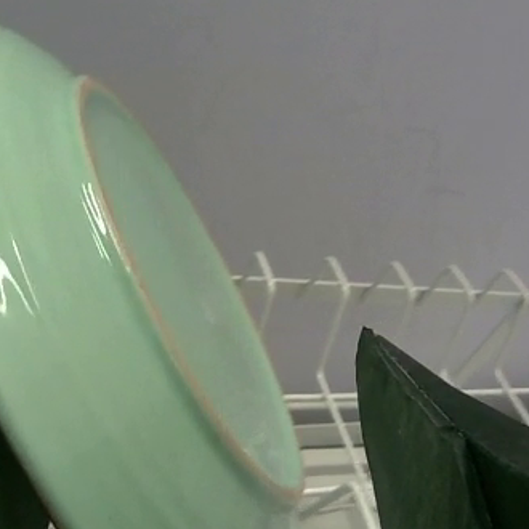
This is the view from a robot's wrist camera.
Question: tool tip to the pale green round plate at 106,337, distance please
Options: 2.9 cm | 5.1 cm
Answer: 5.1 cm

